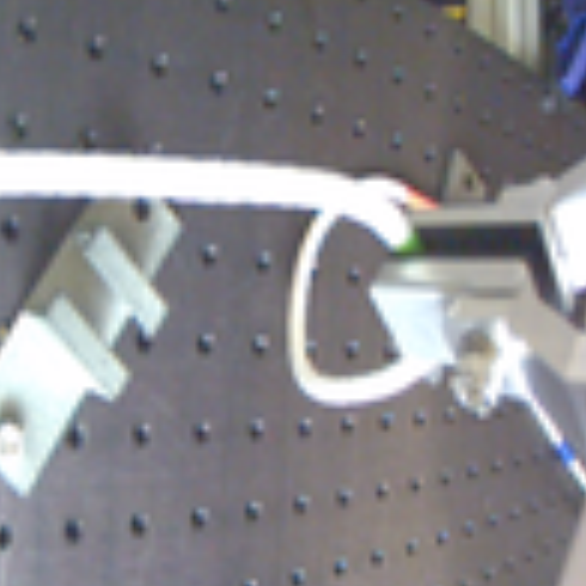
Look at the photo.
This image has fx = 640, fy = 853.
Question: Please tell me the depth of the fixture at column 74, row 349 as seen from the camera.
Answer: 18 cm.

Question: From this vantage point, how far off is the surface at column 38, row 469?
Answer: 19 cm.

Question: What is the distance between the camera and the surface at column 242, row 571?
Answer: 24 cm.

Question: Of the two, the surface at column 290, row 224 and the surface at column 547, row 98, which is closest to the camera?
Answer: The surface at column 290, row 224.

